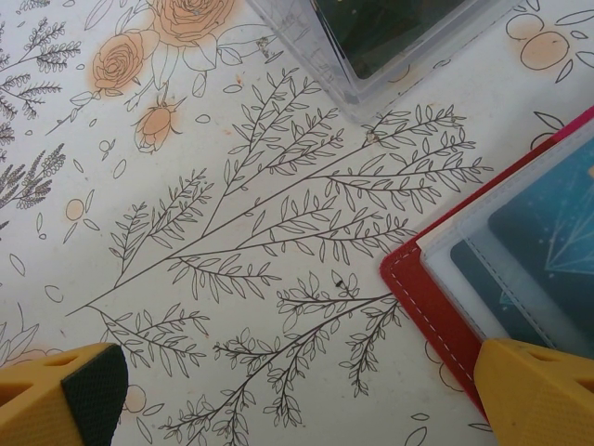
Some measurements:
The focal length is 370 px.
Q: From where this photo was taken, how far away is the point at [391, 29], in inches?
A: 4.1 inches
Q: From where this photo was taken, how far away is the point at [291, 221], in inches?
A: 4.7 inches
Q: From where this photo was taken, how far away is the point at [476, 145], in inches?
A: 4.2 inches
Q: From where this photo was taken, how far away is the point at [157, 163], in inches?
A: 5.5 inches
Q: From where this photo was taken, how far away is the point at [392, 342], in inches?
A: 4.1 inches
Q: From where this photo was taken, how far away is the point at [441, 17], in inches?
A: 4.2 inches
